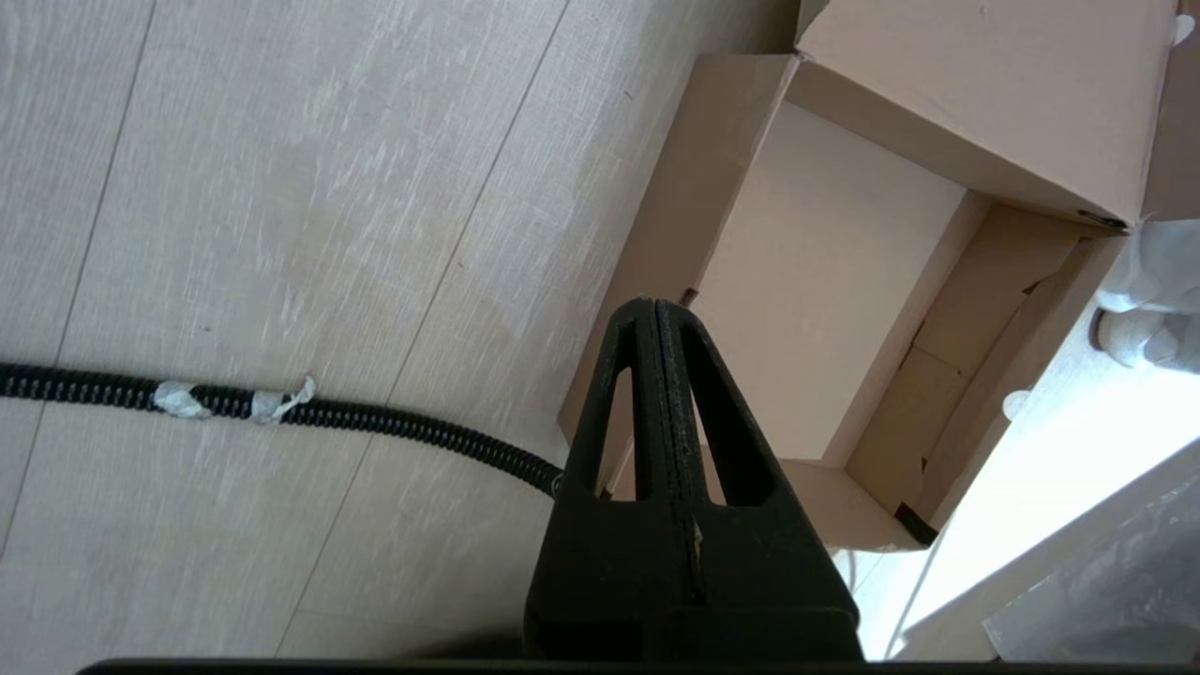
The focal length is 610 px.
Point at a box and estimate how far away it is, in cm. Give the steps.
Location: (910, 167)
Edge pixels: (666, 142), (1085, 306)
Span in the image = √((1085 − 666)² + (306 − 142)²) = 450 px
Real span ≈ 34.4 cm
Distance = focal length × real span ÷ span in the image = 610 × 34.4 ÷ 450 = 46.6 cm
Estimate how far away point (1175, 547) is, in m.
0.906
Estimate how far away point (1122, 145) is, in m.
0.428
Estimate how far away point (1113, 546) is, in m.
0.854
